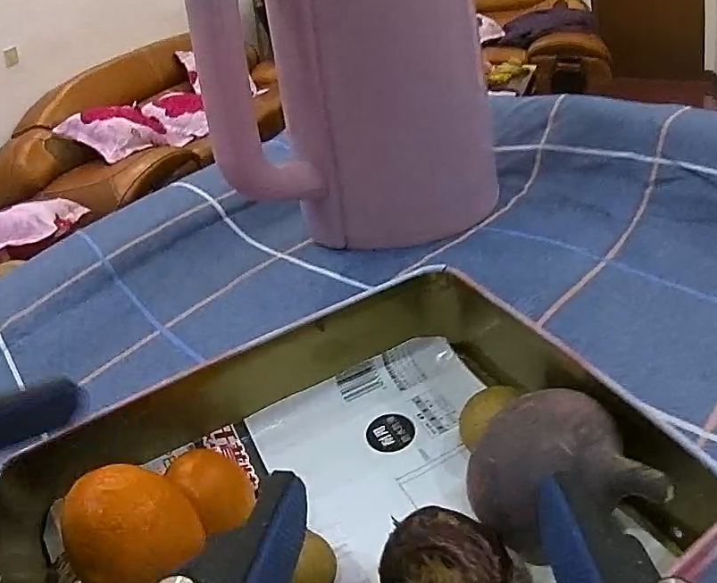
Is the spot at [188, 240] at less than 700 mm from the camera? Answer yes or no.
yes
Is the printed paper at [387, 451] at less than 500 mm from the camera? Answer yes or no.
yes
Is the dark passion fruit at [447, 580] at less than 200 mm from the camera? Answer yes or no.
yes
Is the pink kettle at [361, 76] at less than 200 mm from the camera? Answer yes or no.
no
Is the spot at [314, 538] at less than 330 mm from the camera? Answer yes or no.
yes
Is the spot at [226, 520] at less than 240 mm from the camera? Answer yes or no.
yes
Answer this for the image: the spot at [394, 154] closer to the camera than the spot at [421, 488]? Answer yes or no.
no
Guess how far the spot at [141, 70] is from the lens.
2663 mm
